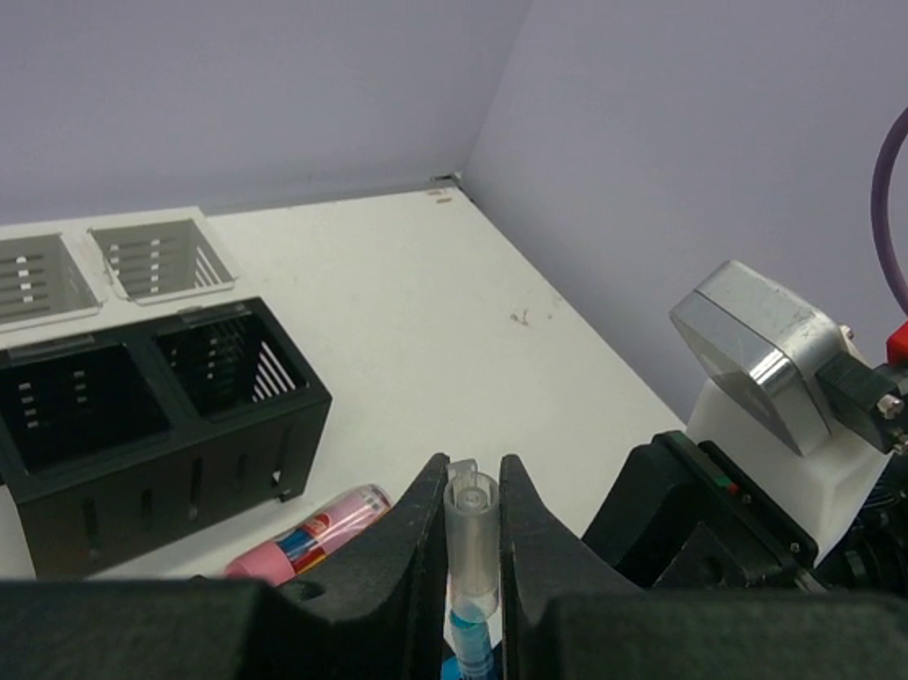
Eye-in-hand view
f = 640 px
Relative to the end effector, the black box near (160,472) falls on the left.
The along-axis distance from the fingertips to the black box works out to 14 centimeters.
